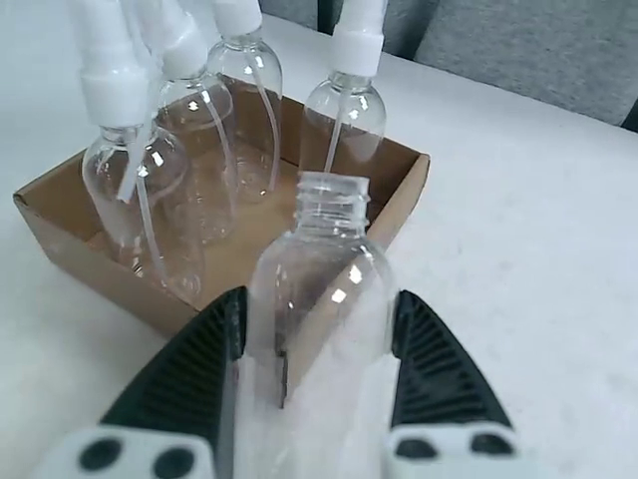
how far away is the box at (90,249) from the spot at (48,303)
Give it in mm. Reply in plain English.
About 59 mm apart.
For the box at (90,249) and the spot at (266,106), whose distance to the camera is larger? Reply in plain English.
The farther one is the spot at (266,106).
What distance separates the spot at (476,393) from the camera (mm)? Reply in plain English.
About 87 mm from the camera.
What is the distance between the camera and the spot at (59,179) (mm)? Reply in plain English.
The spot at (59,179) sits about 215 mm away.
